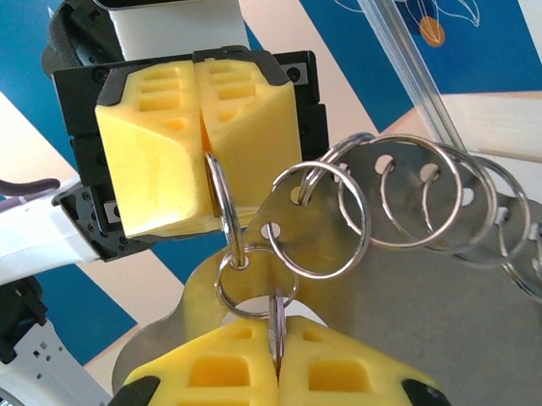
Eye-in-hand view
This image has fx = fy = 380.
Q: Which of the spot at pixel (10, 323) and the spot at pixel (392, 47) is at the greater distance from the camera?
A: spot at pixel (392, 47)
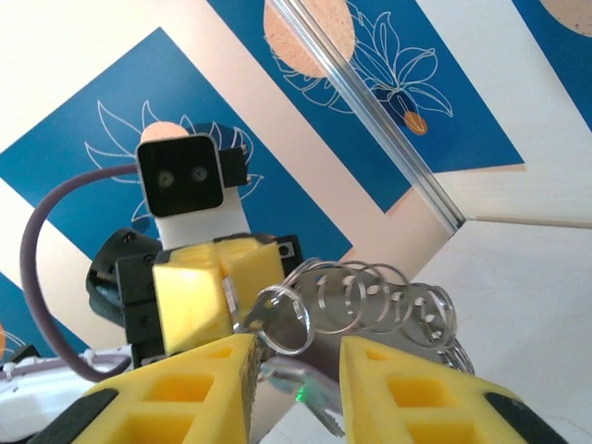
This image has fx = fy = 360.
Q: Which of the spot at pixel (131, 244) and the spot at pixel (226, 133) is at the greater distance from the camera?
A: spot at pixel (226, 133)
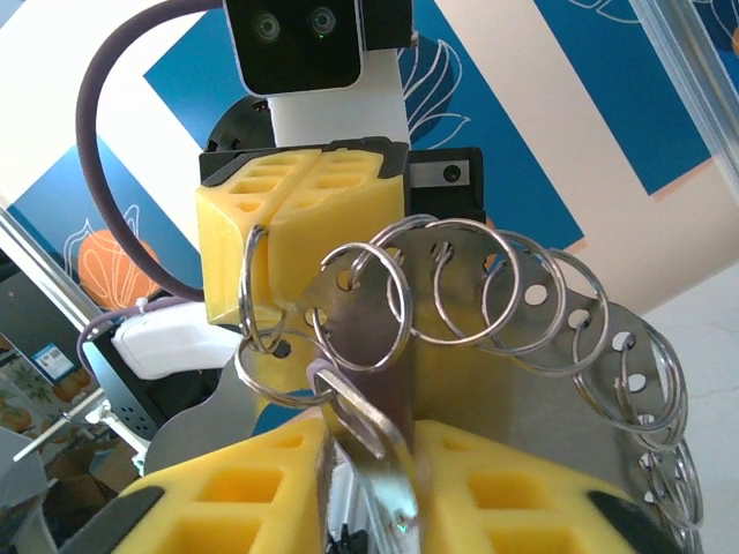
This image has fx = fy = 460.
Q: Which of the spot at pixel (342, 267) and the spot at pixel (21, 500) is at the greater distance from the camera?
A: spot at pixel (21, 500)
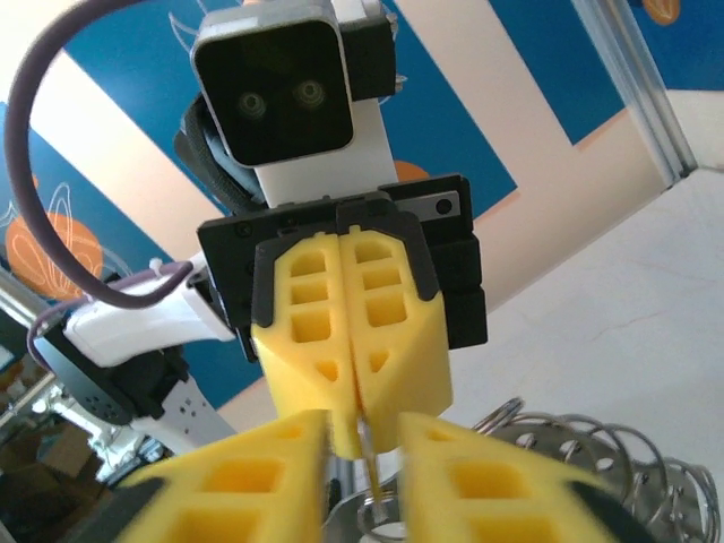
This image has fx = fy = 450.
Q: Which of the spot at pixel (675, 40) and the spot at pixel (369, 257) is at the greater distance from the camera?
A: spot at pixel (675, 40)
